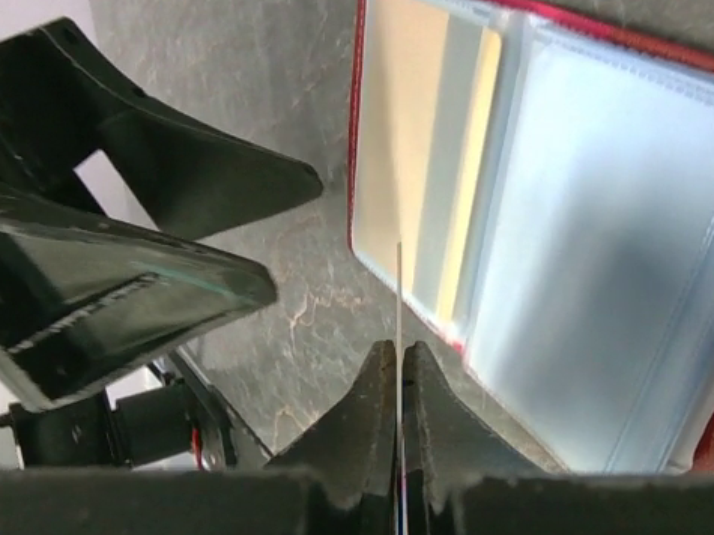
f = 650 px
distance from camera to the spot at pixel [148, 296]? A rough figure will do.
20 cm
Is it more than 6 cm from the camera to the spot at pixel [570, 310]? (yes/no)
yes
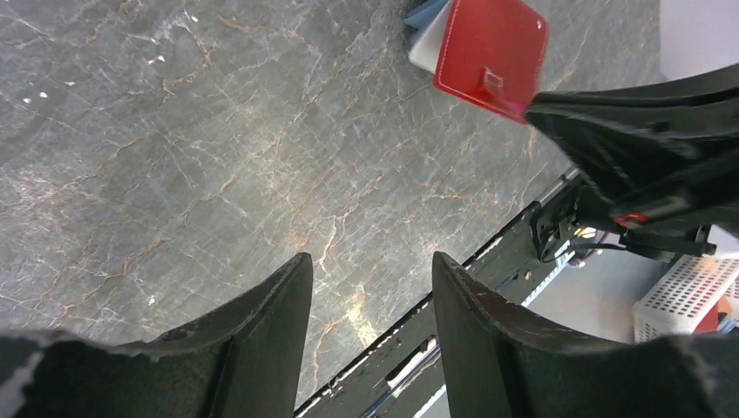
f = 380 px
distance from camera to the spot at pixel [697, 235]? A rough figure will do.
39 cm
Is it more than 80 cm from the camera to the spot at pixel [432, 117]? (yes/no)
no
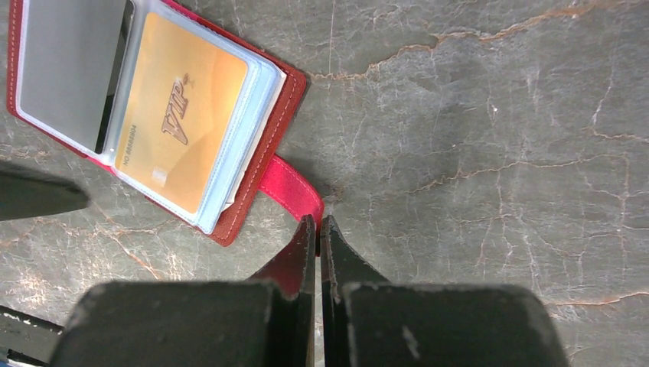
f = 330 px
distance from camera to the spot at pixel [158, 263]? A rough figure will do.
21 cm
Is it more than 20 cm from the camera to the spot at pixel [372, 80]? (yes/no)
no
